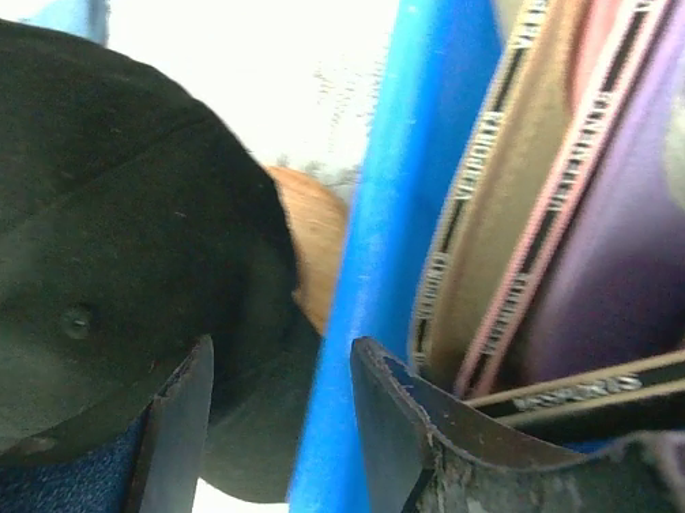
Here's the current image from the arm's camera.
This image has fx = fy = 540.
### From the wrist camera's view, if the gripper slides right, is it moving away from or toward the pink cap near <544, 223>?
toward

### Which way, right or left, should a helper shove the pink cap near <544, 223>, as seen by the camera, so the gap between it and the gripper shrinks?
left

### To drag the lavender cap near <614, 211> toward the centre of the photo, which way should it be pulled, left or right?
left

